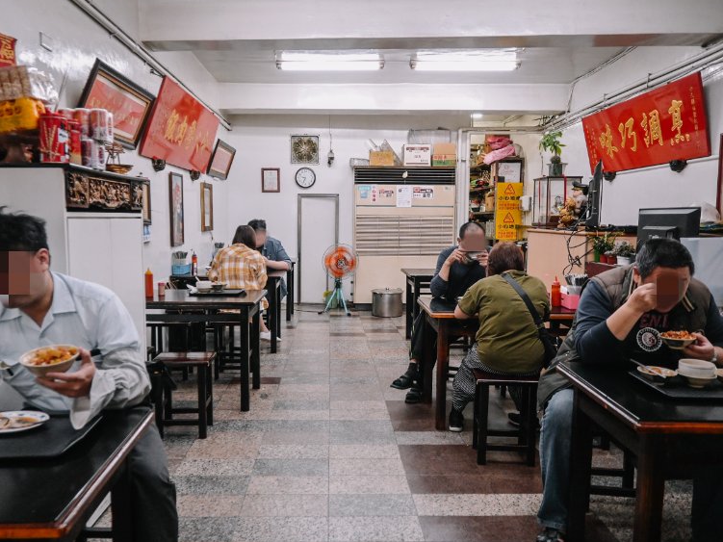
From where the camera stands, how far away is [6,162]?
228 cm

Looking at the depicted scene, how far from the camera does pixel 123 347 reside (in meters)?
1.85

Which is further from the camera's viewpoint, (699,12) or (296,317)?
(296,317)

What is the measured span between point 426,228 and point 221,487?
6.61 metres

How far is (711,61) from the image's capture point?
15.6ft

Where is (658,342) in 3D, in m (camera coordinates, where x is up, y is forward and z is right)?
(-0.31, 2.33, 1.29)

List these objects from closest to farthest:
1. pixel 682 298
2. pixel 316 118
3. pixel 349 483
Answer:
pixel 682 298 → pixel 349 483 → pixel 316 118

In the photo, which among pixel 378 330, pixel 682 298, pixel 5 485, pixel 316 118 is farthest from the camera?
pixel 316 118

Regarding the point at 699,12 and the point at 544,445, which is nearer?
the point at 544,445

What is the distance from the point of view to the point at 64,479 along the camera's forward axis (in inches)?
49.5

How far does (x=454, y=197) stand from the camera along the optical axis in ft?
29.5

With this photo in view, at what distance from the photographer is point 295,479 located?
3.06 meters

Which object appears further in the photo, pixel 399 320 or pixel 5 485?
pixel 399 320

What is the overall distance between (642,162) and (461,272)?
2.73m

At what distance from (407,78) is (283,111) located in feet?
6.46

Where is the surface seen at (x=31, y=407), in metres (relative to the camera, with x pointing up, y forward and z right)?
(-0.51, 1.90, -1.23)

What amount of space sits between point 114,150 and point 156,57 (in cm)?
281

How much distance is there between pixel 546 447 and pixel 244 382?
2479mm

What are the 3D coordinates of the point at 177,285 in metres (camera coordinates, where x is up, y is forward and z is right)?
(-0.16, 5.72, -2.05)

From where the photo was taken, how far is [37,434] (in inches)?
58.1

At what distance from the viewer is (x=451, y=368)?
186 inches

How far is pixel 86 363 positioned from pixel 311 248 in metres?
7.83

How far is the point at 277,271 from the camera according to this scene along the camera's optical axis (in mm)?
6578
